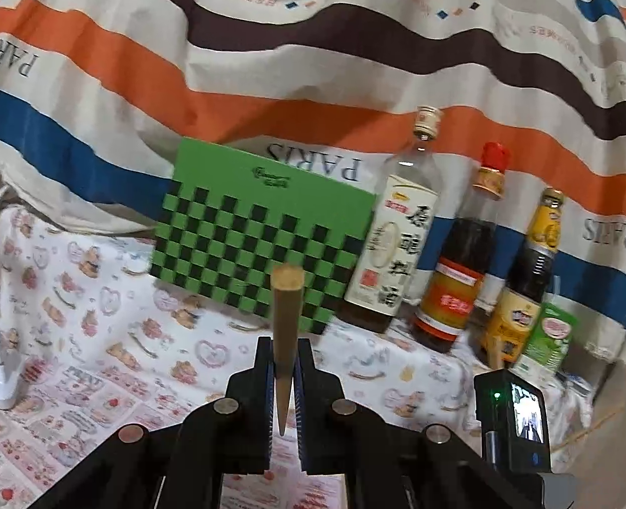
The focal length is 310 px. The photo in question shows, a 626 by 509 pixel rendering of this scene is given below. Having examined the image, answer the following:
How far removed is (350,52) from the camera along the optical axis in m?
0.288

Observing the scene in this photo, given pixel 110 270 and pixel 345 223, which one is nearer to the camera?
pixel 345 223

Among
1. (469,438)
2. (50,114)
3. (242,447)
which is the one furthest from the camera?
(469,438)

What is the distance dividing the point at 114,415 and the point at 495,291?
46.8 cm

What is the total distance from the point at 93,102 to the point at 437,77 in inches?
16.80

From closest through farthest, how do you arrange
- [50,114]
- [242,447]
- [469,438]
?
[242,447] → [50,114] → [469,438]

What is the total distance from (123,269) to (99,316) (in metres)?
0.067

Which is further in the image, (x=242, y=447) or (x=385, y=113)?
(x=385, y=113)

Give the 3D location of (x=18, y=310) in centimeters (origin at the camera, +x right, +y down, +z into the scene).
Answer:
(-39.8, 7.3, 26.7)

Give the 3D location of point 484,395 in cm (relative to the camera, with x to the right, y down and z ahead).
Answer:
(12.7, 9.8, 17.9)

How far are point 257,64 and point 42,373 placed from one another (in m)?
0.435

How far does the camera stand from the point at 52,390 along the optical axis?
215 millimetres

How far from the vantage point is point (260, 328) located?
28.8 cm

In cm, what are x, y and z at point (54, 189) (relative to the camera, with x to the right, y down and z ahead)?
(-29.5, -8.1, 25.4)

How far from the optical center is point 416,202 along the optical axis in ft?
0.989

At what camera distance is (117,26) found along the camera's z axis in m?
0.219

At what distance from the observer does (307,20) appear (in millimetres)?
269

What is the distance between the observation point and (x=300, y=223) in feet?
0.821

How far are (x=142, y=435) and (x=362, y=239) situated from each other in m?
0.221

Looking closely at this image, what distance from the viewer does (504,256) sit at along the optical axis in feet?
1.131

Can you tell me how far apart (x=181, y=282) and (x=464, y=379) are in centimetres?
32.2

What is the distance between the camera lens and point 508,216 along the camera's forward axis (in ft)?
1.115

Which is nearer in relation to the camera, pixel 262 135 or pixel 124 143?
pixel 124 143
